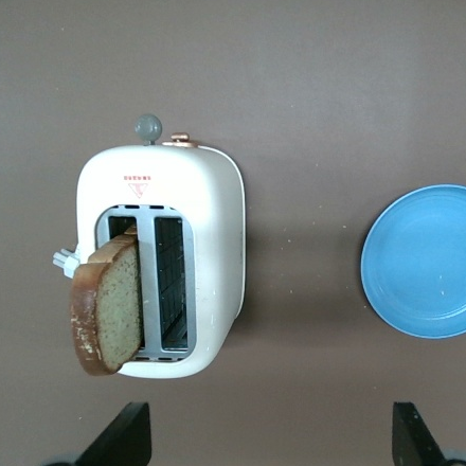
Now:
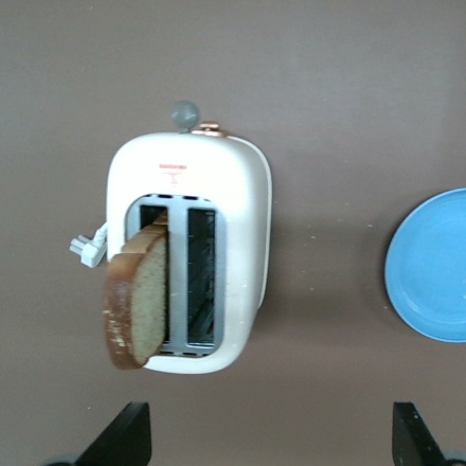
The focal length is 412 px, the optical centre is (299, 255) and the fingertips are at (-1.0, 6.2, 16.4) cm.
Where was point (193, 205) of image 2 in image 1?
[159, 214]
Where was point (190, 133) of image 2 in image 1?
[155, 145]
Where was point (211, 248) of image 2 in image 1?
[183, 255]
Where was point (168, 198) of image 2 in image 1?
[136, 208]
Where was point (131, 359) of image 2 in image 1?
[102, 365]
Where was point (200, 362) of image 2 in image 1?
[175, 367]
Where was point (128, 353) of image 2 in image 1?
[98, 359]
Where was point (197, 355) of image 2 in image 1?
[172, 359]
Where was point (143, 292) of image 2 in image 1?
[112, 300]
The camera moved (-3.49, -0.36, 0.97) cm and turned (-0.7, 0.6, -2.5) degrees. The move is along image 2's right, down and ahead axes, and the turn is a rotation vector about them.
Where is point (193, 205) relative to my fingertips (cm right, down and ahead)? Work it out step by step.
In image 1: (159, 214)
Lens distortion: small
Corrected for the turn = (159, 214) rotated by (0.7, -0.6, 2.5) degrees = (156, 203)
Parallax in x = 156 − 193 = -37 px
Pixels from centre = 156 − 299 = -143 px
Depth = (focal length × move right − pixels from centre × move ahead) / parallax = (412 × (-3.49) − (-143) × 0.97) / (-37) = (-1437.88 − (-138.71)) / (-37) = -1299.17 / (-37) = 35.1 cm
Right of the camera = (x − centre x) × depth / focal length = (193 − 299) × 35.1 / 412 = -9.0 cm
Down from the camera = (y − centre y) × depth / focal length = (205 − 255) × 35.1 / 412 = -4.3 cm
Offset = (right, down, depth) − fingertips = (-9.0, -4.3, 35.1) − (-1.0, 6.2, 16.4) = (-8.0, -10.5, 18.7) cm
Between the fingers? no
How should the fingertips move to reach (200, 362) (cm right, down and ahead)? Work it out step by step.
In image 1: (175, 367)
Lens distortion: small
Corrected for the turn = (175, 367) rotated by (0.7, -0.6, 2.5) degrees = (166, 356)
Parallax in x = 166 − 200 = -34 px
Pixels from centre = 166 − 299 = -133 px
Depth = (focal length × move right − pixels from centre × move ahead) / parallax = (412 × (-3.49) − (-133) × 0.97) / (-34) = (-1437.88 − (-129.01)) / (-34) = -1308.87 / (-34) = 38.5 cm
Right of the camera = (x − centre x) × depth / focal length = (200 − 299) × 38.5 / 412 = -9.3 cm
Down from the camera = (y − centre y) × depth / focal length = (362 − 255) × 38.5 / 412 = 10.0 cm
Offset = (right, down, depth) − fingertips = (-9.3, 10.0, 38.5) − (-1.0, 6.2, 16.4) = (-8.3, 3.8, 22.1) cm
Between the fingers? no
